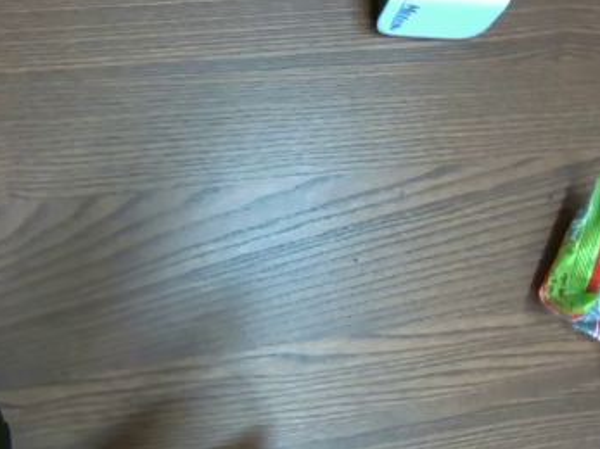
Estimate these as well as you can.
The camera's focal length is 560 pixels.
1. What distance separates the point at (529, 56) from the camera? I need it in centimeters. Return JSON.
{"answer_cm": 46.5}
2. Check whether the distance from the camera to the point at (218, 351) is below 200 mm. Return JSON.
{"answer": false}
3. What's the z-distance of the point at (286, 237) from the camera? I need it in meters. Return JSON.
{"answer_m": 0.414}
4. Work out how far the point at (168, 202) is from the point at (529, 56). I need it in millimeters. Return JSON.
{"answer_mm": 315}
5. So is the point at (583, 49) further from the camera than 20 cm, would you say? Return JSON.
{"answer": true}
